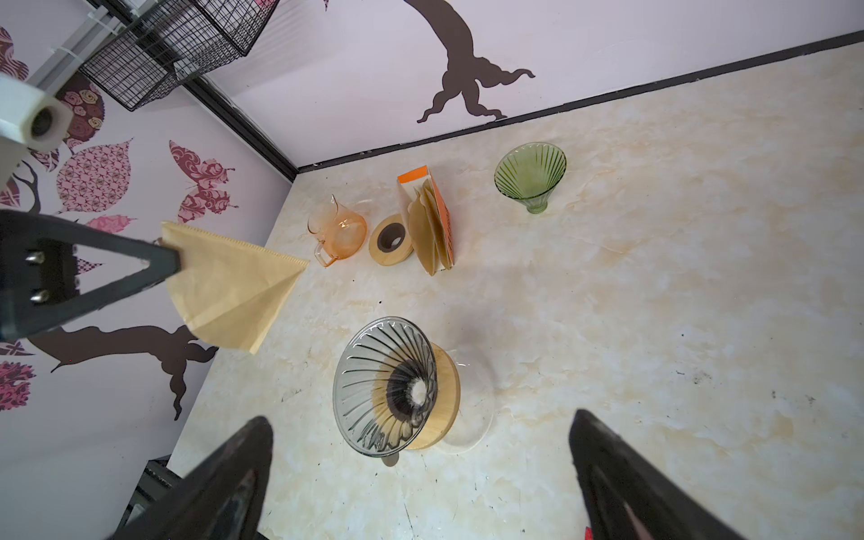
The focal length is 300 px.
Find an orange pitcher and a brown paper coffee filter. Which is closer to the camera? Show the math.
Orange pitcher: at (337, 226), depth ≈ 60.8 cm
Brown paper coffee filter: at (232, 285), depth ≈ 23.1 cm
Depths: 23.1 < 60.8
Closer: brown paper coffee filter
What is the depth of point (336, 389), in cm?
28.6
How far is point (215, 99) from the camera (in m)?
0.746
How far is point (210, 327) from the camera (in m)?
0.231
